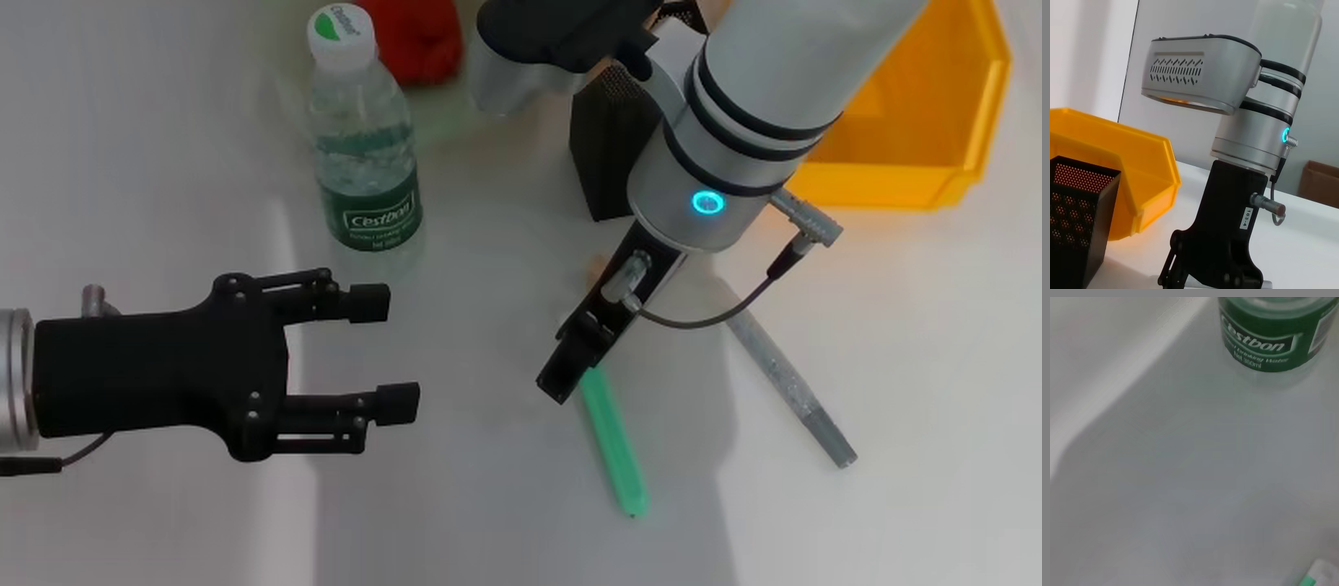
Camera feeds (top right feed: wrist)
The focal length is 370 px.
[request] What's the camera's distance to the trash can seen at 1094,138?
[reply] Roughly 54.9 cm.
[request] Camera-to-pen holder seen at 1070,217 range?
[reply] Roughly 33.1 cm.
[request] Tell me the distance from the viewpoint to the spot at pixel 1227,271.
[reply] Roughly 29.2 cm.
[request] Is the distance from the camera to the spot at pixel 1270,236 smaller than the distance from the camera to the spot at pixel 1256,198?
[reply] No.
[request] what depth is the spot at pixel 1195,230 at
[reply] Roughly 31.3 cm.
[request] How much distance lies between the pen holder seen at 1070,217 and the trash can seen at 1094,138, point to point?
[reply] Roughly 23.4 cm.
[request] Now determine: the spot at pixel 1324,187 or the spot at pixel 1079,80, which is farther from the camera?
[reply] The spot at pixel 1324,187.
